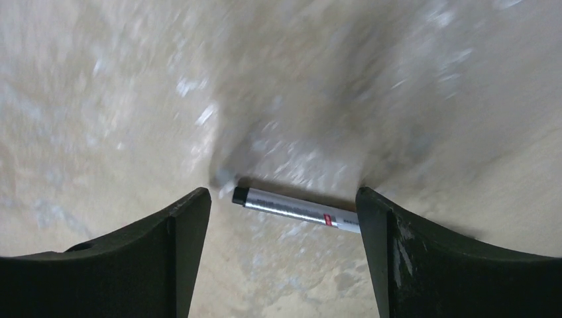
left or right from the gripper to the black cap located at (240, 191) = left
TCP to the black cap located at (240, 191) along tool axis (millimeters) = 12
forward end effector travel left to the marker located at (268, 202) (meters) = 0.008
